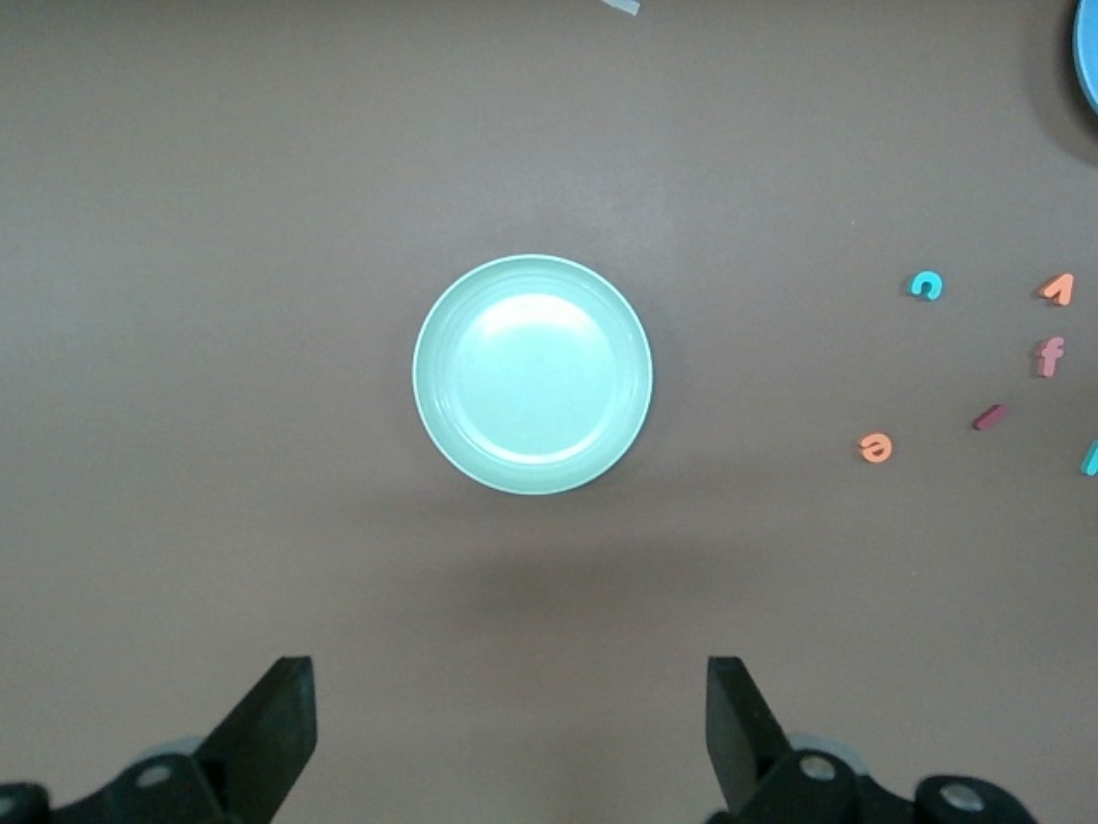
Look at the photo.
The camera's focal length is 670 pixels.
Operator: The green plate at (532, 368) width? I need it in centimeters. Answer in a sentence.
Robot: Side to side, the width of the green plate at (532, 368) is about 19.5 cm.
